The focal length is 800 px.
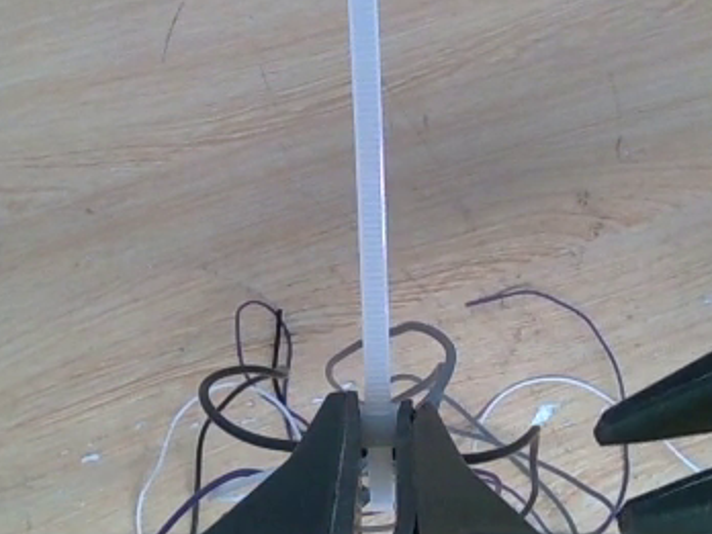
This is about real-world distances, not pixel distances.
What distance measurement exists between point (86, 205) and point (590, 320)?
0.923ft

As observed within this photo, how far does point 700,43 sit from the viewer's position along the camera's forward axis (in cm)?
51.3

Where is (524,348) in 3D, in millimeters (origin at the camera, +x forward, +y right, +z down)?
(432, 92, 45)

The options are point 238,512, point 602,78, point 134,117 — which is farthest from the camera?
point 602,78

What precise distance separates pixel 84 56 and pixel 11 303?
150 mm

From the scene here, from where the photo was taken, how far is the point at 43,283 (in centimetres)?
42.0

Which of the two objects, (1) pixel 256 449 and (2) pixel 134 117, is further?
(2) pixel 134 117

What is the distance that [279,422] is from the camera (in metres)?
0.406

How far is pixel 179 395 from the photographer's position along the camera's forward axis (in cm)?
40.6

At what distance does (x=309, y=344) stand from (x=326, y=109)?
0.461 feet

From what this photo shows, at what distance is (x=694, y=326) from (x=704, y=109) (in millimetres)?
142

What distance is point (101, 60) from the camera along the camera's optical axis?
0.468 m

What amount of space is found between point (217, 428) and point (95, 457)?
61mm

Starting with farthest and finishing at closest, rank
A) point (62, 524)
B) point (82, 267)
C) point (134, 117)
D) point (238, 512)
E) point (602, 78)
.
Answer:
point (602, 78), point (134, 117), point (82, 267), point (62, 524), point (238, 512)

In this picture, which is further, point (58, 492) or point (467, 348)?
point (467, 348)

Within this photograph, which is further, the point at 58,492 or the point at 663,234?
the point at 663,234

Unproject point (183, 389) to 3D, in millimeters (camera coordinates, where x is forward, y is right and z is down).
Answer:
(408, -88, 63)

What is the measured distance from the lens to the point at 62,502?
1.257ft

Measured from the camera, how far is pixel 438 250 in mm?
447

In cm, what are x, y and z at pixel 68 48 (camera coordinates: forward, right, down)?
(46.9, -16.3, -12.4)

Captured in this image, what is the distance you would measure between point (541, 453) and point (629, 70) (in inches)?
9.72

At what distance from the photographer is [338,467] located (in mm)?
104

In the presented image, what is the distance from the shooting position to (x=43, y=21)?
0.474m
